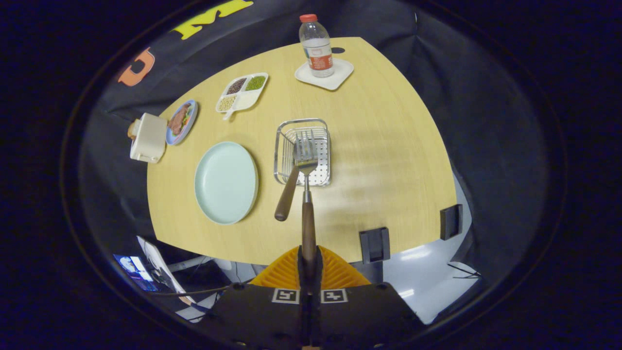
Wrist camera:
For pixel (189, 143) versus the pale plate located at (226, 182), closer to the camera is the pale plate located at (226, 182).
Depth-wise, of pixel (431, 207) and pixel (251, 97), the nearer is pixel (431, 207).
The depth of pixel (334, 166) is 0.294 meters.
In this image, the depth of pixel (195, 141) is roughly 0.374 meters.
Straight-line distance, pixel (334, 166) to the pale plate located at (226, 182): 0.248 meters.
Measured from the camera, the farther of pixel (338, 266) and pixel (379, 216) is pixel (379, 216).
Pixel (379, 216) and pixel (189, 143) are 0.585 meters apart.
